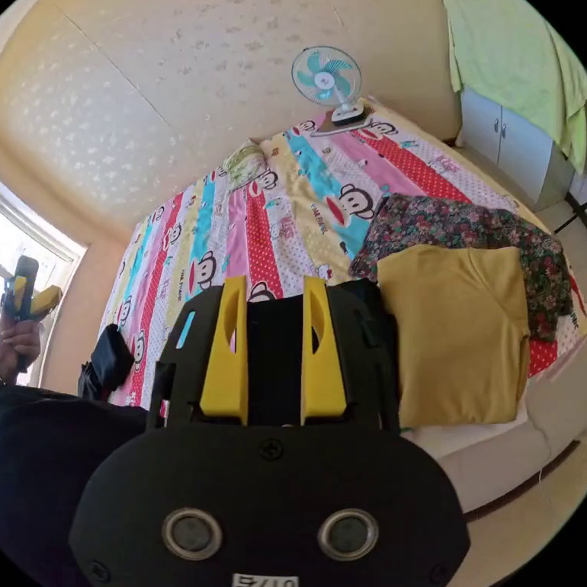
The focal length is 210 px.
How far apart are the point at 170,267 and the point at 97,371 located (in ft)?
2.296

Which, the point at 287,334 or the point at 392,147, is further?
the point at 392,147

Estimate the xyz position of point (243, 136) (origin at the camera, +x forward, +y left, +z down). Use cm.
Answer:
(124.1, 33.2, -111.0)

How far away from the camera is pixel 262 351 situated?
408mm

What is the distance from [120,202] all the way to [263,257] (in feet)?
5.730

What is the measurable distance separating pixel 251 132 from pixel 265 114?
0.530 feet

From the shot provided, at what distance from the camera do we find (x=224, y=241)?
3.020ft

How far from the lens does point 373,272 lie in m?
0.547

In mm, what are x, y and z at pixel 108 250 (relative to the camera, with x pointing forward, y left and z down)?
(1643, 1886, -427)

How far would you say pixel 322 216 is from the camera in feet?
2.430

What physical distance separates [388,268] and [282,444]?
15.82 inches

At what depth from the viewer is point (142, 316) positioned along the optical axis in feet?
3.088

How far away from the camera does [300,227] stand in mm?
756

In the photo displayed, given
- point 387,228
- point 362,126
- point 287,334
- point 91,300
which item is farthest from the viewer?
point 91,300

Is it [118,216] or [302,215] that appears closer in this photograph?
[302,215]

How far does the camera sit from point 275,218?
84.0 centimetres

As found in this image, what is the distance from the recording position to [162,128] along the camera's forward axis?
1.038 m

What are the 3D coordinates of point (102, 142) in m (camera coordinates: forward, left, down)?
(0.937, 1.427, -1.151)

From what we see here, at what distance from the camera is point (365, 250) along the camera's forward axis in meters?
0.598

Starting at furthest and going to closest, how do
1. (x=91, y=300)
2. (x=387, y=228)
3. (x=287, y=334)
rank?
(x=91, y=300) > (x=387, y=228) > (x=287, y=334)

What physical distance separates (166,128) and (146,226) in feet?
2.768

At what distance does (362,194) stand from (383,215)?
15.5 cm

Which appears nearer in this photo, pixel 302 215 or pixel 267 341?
pixel 267 341
